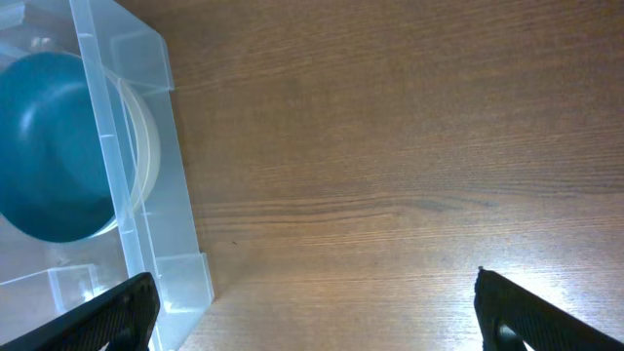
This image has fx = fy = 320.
The distance between the camera and the round blue bowl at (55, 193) comes out to 39cm.
Relative to the gripper, the round blue bowl is on the left.
